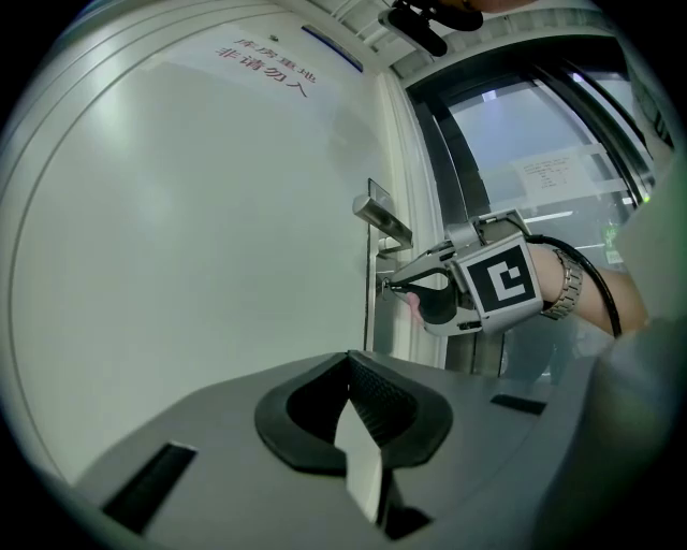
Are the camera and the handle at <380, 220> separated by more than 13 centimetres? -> yes
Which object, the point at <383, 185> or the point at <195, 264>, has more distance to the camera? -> point at <383, 185>
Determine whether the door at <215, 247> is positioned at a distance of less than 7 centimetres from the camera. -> no
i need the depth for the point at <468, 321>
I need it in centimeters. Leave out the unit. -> 12.5
